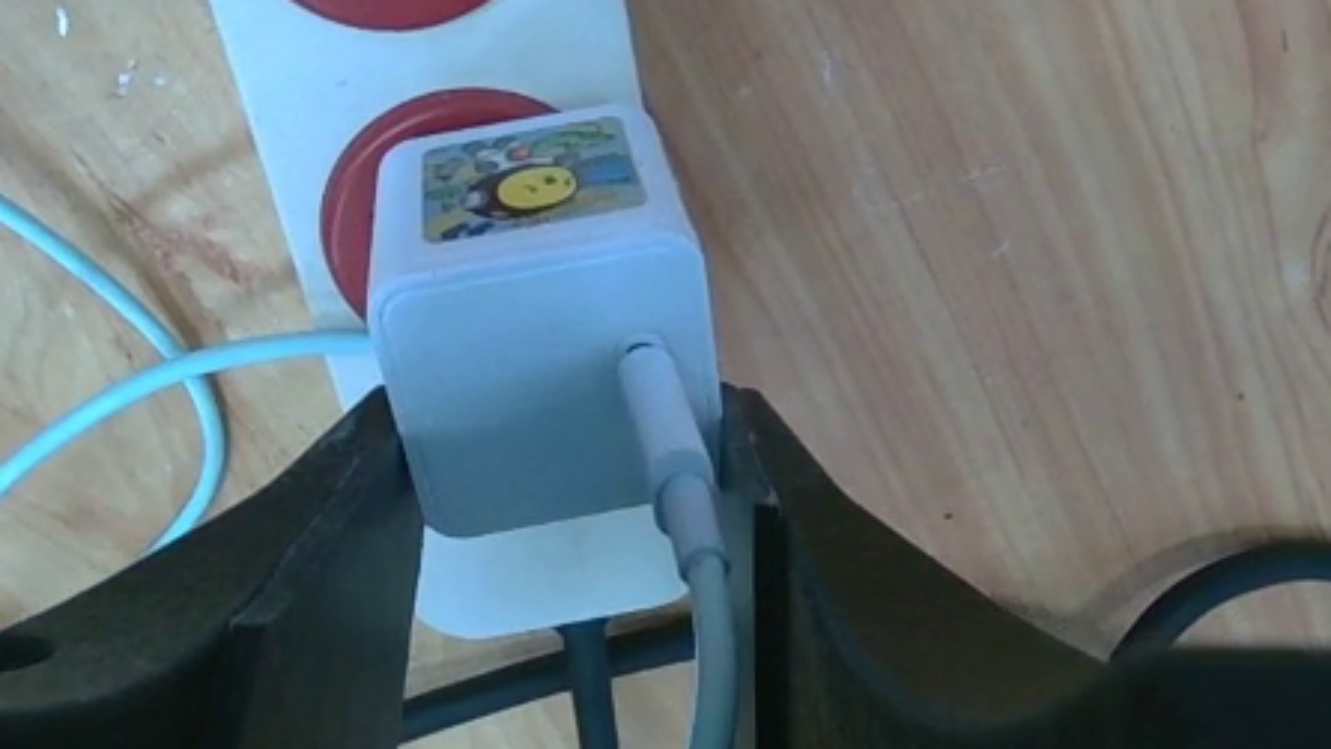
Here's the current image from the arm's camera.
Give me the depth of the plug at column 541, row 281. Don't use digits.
one hundred twenty millimetres
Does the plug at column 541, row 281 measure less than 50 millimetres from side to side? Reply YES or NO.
YES
